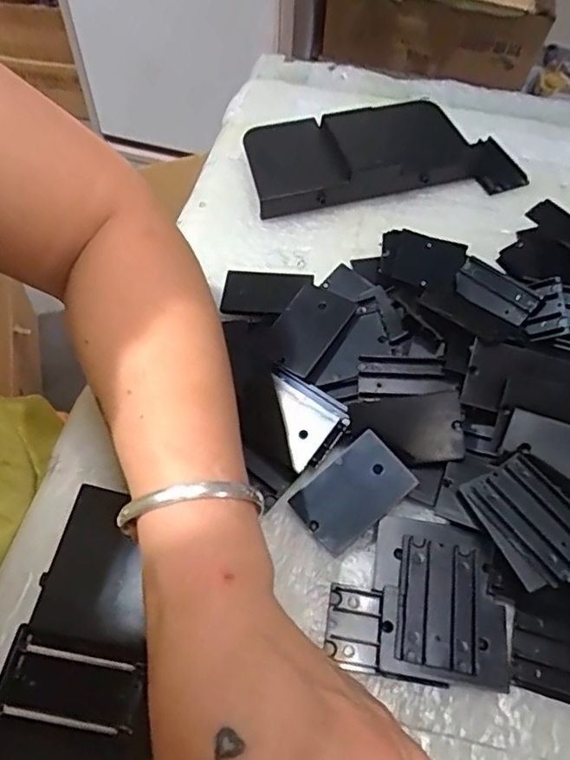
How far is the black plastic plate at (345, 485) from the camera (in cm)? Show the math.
Opposite edges: (310, 531), (396, 456)
Physical size ≈ 5.6 cm
Size in the image = √((396 - 310)² + (531 - 456)²) = 114 px
Focal length ≈ 580 px
Depth = focal length · physical size / size in the image = 580 · 5.6 / 114 = 28.5 cm
